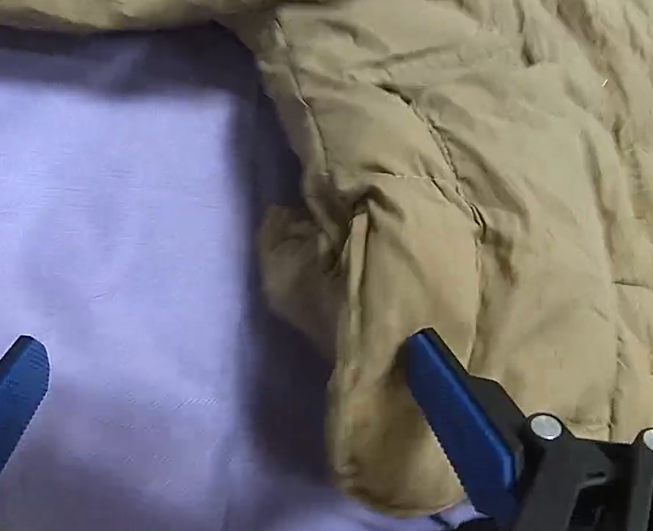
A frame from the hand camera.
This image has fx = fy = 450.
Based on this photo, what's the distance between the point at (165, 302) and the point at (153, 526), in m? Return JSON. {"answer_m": 0.096}
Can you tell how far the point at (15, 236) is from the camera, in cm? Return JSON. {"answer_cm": 15.1}
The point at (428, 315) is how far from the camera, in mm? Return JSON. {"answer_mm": 132}
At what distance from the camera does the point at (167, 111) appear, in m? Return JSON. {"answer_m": 0.186}
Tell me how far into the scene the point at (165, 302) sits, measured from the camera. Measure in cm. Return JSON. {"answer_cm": 17.4}
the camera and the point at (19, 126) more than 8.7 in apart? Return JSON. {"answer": false}
